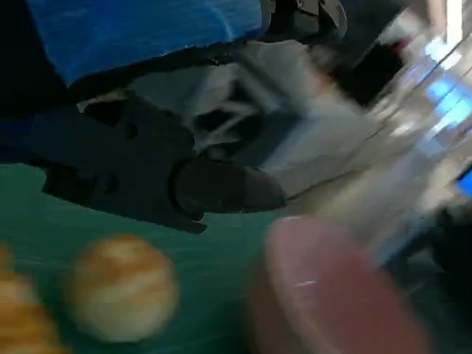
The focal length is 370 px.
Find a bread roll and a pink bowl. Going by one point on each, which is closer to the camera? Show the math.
Bread roll: pixel (123, 292), depth ≈ 26.0 cm
Pink bowl: pixel (323, 307), depth ≈ 41.1 cm
Depths: 26.0 < 41.1
Closer: bread roll
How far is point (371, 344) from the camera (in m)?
0.362
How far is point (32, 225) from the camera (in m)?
0.298
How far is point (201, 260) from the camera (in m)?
0.415
